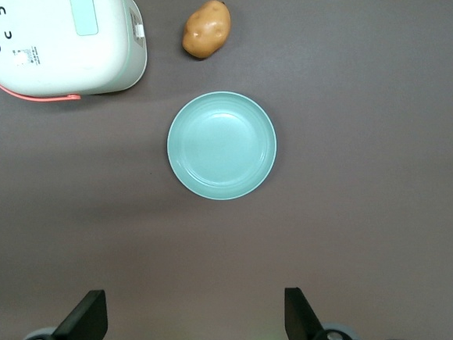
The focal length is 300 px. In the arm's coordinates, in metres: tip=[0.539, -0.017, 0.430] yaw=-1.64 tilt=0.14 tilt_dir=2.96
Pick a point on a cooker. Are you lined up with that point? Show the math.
Cooker: at (54, 41)
Spot straight below the gripper: (216, 150)
Gap right in the image ~ -0.186 m
Gap up in the image ~ 0.163 m
Image right, in the arm's axes = (cos(yaw), sin(yaw)) = (cos(-1.64), sin(-1.64)) = (-0.069, -0.998)
Image up, in the arm's axes = (-sin(yaw), cos(yaw)) = (0.998, -0.069)
Move = gap right * image right + gap up * image up = -0.186 * (-0.069, -0.998) + 0.163 * (0.998, -0.069) = (0.176, 0.174) m
Goal = tip + move = (0.539, -0.017) + (0.176, 0.174) = (0.715, 0.157) m
Distance to move = sqrt(0.176**2 + 0.174**2) = 0.247 m
Lined up (within 0.02 m)? 0.247 >= 0.02, so no
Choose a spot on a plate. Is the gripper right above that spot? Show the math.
Plate: at (222, 146)
Spot straight below the gripper: (216, 150)
Gap right in the image ~ 0.010 m
Gap up in the image ~ 0.008 m
Image right, in the arm's axes = (cos(yaw), sin(yaw)) = (cos(-1.64), sin(-1.64)) = (-0.069, -0.998)
Image up, in the arm's axes = (-sin(yaw), cos(yaw)) = (0.998, -0.069)
Move = gap right * image right + gap up * image up = 0.010 * (-0.069, -0.998) + 0.008 * (0.998, -0.069) = (0.007, -0.011) m
Goal = tip + move = (0.539, -0.017) + (0.007, -0.011) = (0.546, -0.028) m
Distance to move = sqrt(0.007**2 + (-0.011)**2) = 0.013 m
Lined up (within 0.02 m)? 0.013 < 0.02, so yes
